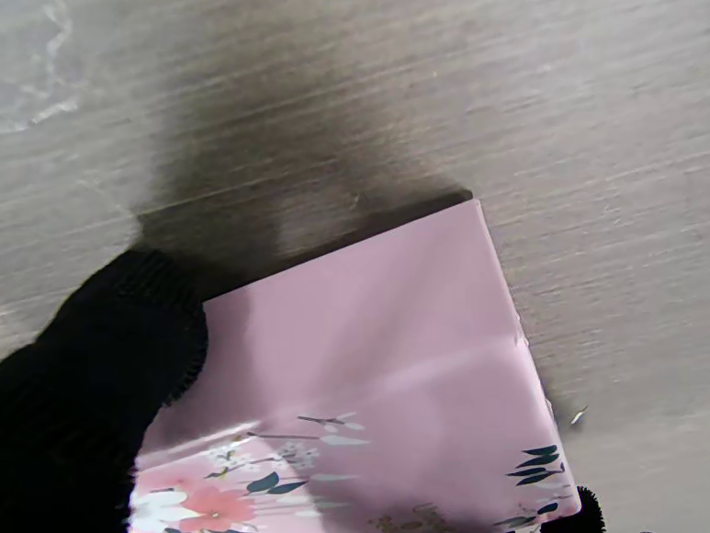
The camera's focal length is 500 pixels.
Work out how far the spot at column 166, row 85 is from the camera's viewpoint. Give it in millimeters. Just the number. 81
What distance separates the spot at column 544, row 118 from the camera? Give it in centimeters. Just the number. 8.4
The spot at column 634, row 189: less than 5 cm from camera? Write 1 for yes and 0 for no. 0
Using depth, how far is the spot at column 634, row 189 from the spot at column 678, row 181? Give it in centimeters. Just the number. 0.9
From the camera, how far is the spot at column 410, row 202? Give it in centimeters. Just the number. 9.5
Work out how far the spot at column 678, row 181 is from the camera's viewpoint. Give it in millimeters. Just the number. 93
